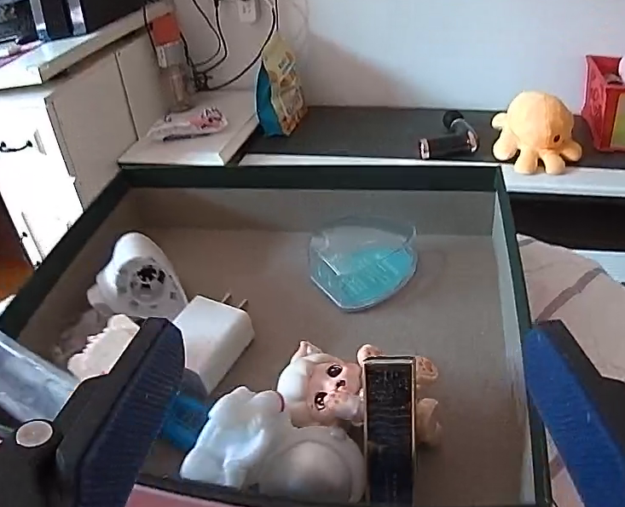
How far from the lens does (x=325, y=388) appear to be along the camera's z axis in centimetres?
23.0

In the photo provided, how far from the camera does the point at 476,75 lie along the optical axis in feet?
3.988

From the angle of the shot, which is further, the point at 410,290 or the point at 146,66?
the point at 146,66

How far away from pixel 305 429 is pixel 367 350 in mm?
53

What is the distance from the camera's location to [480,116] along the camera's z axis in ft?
3.967

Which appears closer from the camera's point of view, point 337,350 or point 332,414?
point 332,414

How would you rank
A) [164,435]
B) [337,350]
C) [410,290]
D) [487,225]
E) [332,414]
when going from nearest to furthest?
[332,414] < [164,435] < [337,350] < [410,290] < [487,225]

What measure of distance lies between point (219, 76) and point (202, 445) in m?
1.327

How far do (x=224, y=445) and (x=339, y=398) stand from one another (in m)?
0.053

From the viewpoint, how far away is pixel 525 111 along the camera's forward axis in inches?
38.42

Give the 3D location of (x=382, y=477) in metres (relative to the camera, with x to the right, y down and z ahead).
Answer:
(0.026, 0.090, 0.195)

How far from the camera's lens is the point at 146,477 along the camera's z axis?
18.5 centimetres

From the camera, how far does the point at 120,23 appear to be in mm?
1134

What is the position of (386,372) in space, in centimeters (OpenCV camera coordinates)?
(2.8, 4.7, 20.0)

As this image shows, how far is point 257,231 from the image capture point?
0.390m

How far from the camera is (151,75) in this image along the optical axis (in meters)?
1.265

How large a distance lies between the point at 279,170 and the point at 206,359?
0.149 m

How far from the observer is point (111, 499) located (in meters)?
0.074

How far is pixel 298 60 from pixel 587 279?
1.162m

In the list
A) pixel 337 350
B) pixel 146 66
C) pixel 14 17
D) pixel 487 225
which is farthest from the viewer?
pixel 14 17

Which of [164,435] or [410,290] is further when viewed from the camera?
[410,290]

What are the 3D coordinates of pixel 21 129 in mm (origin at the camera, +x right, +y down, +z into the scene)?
(-643, -251, 1005)

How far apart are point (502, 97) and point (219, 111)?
28.20 inches
